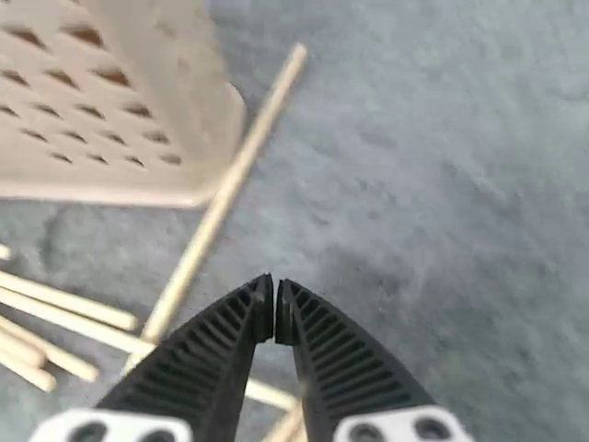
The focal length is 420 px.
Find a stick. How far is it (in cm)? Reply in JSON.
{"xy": [168, 303], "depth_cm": 17.8}
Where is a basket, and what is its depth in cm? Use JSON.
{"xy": [121, 110], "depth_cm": 14.0}
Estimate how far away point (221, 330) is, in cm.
10.7
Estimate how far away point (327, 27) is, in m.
0.228
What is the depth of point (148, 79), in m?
0.129
